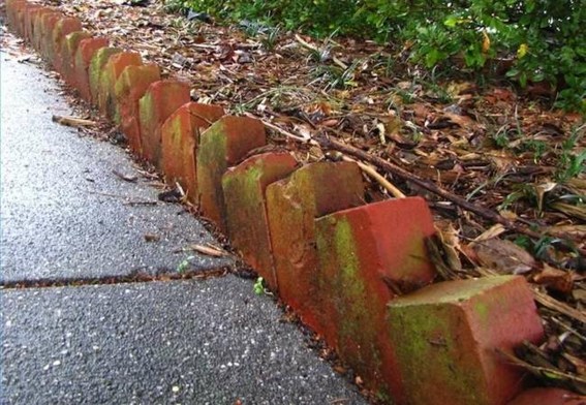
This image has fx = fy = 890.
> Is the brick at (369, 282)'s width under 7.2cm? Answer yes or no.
No.
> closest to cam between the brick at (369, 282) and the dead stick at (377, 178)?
brick
